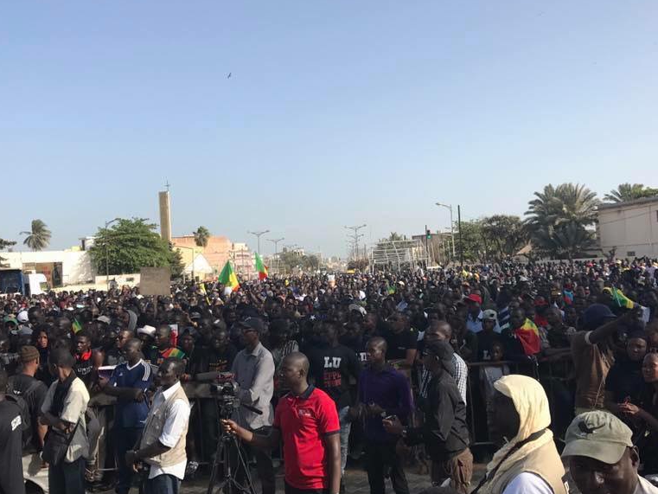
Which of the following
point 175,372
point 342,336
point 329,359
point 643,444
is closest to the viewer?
point 643,444

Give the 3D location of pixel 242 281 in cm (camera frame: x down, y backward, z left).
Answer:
(251, -4571, 621)

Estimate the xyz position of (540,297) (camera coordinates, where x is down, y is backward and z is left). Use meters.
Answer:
(1.11, -13.87, -4.67)

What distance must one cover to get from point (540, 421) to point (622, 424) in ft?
1.88

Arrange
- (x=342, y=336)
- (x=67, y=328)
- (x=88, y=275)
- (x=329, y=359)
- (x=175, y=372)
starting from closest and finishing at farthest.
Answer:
(x=175, y=372), (x=329, y=359), (x=342, y=336), (x=67, y=328), (x=88, y=275)

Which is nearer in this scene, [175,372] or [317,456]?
[317,456]

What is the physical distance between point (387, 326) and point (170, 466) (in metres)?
4.76

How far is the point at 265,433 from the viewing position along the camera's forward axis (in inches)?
229

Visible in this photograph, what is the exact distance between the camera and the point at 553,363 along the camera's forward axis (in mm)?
7557

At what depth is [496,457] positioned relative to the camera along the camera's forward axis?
2.64m

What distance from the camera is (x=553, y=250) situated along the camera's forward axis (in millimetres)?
49341

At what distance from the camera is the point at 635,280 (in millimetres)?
18274

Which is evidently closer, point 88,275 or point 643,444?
point 643,444

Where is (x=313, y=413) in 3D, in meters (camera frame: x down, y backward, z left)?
(1.11, -4.20, 0.10)

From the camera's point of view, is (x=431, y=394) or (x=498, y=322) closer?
(x=431, y=394)

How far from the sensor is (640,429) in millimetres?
4153

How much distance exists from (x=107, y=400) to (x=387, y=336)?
12.5 ft

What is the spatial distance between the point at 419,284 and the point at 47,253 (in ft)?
177

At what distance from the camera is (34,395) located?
608 cm

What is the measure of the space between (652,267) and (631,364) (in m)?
19.1

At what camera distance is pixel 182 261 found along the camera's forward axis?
76.8m

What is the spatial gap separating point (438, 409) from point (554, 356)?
126 inches

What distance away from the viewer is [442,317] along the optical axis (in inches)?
399
